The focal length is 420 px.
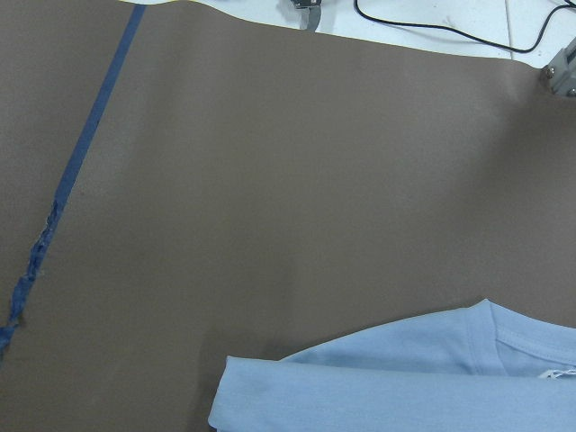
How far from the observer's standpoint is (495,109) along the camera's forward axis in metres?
0.354

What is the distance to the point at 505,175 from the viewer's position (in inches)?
12.94

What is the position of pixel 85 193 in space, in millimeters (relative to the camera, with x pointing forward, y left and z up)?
(298, 145, 18)

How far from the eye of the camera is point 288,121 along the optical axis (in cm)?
33.5

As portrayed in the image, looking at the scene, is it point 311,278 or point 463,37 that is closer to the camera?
point 311,278

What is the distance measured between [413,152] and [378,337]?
0.149m

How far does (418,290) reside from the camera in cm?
28.7

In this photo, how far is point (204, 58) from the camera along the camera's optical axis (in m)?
0.355

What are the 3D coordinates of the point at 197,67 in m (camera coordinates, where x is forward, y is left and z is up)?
(0.351, 0.076, 0.127)

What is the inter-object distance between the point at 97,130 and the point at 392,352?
0.875ft

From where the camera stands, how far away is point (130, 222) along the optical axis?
292mm

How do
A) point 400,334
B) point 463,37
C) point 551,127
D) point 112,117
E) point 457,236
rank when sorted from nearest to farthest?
point 400,334 < point 457,236 < point 112,117 < point 551,127 < point 463,37

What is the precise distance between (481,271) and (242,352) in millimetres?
175

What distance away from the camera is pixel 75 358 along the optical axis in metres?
0.254

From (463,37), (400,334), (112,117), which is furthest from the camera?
(463,37)

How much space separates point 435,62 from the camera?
372 millimetres

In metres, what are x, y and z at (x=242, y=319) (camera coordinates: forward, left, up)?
(0.270, 0.030, -0.066)

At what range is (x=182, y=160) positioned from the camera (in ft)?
1.031

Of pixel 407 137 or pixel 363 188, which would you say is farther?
pixel 407 137

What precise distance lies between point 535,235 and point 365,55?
203mm

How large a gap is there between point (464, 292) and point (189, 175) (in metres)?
0.213

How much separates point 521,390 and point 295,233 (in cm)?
17.6

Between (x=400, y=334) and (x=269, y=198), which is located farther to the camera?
(x=269, y=198)
